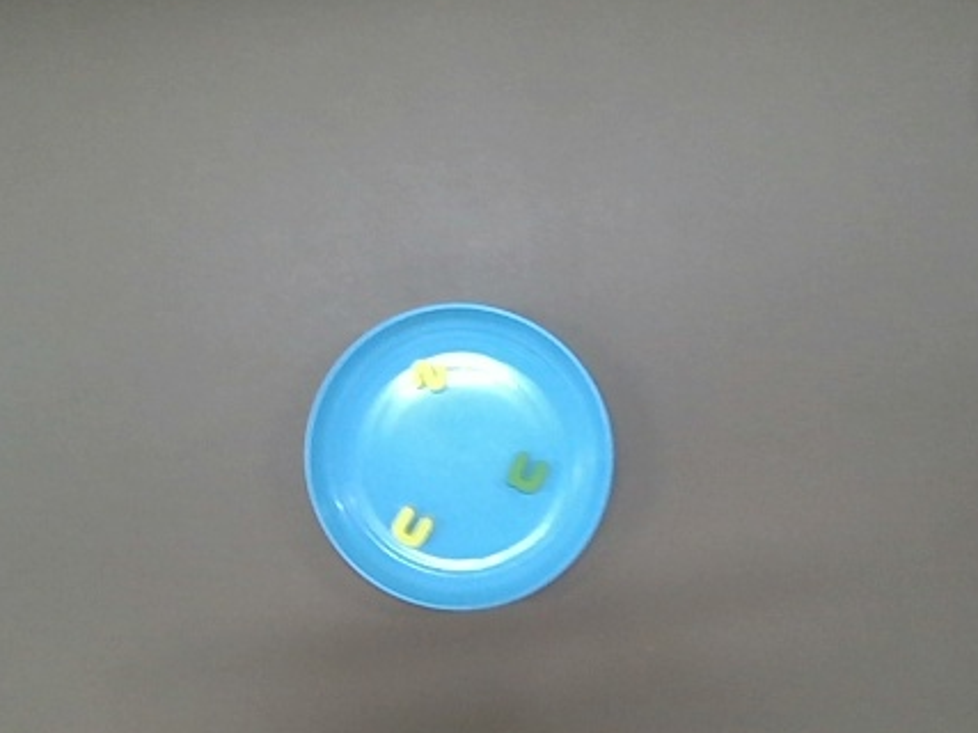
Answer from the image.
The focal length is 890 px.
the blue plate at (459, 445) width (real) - 20 centimetres.
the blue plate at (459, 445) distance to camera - 59 centimetres.
